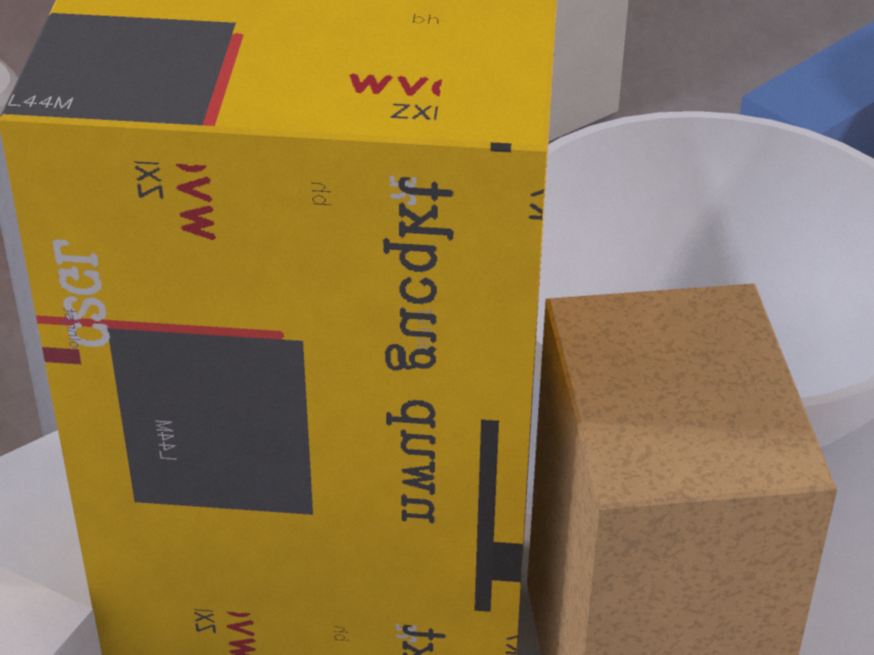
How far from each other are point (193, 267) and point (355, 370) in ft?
0.13

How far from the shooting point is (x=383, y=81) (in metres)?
0.32

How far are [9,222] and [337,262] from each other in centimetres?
120.9

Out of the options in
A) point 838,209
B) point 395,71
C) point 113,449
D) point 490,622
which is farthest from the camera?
point 838,209

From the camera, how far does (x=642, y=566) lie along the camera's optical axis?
34.0 centimetres

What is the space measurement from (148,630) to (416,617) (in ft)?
0.21

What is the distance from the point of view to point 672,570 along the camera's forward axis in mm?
342

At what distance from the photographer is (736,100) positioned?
7.278ft

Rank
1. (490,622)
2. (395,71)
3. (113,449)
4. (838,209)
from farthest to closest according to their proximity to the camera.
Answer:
(838,209) → (490,622) → (113,449) → (395,71)

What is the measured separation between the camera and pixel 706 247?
1.697 ft

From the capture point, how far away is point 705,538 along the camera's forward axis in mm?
337

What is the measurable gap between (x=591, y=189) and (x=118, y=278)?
0.686 ft

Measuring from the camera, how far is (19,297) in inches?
60.51

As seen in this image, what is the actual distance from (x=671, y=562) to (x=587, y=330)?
0.05m

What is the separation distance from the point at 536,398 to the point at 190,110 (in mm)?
201

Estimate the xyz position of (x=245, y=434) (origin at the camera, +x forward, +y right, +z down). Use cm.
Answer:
(35.5, -3.9, 2.2)

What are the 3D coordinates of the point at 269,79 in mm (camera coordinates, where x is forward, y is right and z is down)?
(317, -30, -45)

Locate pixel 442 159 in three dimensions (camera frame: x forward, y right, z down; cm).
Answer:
(30.5, 0.1, -2.9)

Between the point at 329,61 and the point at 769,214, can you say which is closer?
the point at 329,61

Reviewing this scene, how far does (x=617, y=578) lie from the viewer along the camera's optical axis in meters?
0.34

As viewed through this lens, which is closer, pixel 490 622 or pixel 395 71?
pixel 395 71

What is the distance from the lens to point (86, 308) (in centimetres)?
33.6
